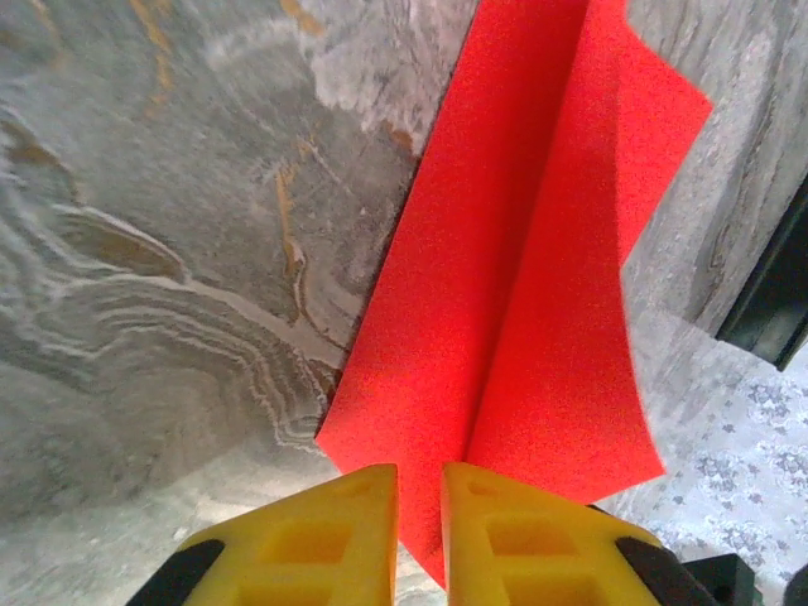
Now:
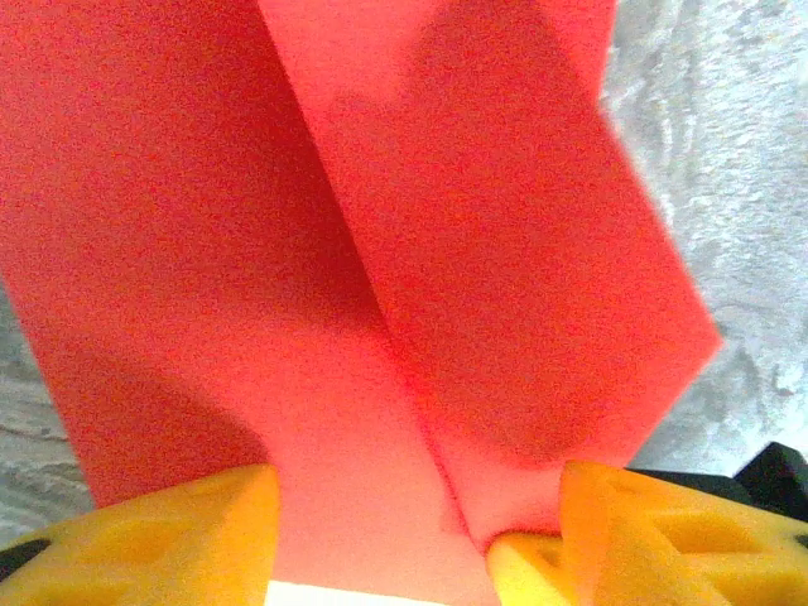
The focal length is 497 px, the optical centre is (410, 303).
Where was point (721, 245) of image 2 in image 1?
[646, 303]
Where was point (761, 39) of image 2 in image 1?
[702, 178]
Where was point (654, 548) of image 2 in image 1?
on the gripper
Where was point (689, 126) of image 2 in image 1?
[663, 220]
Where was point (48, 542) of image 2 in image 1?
on the gripper
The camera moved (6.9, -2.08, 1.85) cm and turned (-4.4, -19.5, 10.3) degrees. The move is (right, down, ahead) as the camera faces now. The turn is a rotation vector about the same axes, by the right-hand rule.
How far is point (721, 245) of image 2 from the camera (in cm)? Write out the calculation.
In image 1: (646, 303)
Lens distortion: small
Without the rotation = (646, 303) rotated by (4.4, 19.5, -10.3) degrees = (898, 187)
Disparity in x = 898 − 721 = 177 px
Pixels from centre = 898 − 410 = 488 px
Depth = (focal length × move right − pixels from centre × move ahead) / disparity = (497 × 6.9 − 488 × 1.85) / 177 = (3429.3 − 902.8) / 177 = 2526.5 / 177 = 14.3 cm
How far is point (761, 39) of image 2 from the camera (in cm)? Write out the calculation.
In image 1: (702, 178)
Lens distortion: small
Without the rotation = (702, 178) rotated by (4.4, 19.5, -10.3) degrees = (970, -2)
Disparity in x = 970 − 761 = 209 px
Pixels from centre = 970 − 410 = 560 px
Depth = (focal length × move right − pixels from centre × move ahead) / disparity = (497 × 6.9 − 560 × 1.85) / 209 = (3429.3 − 1036) / 209 = 2393.3 / 209 = 11.5 cm
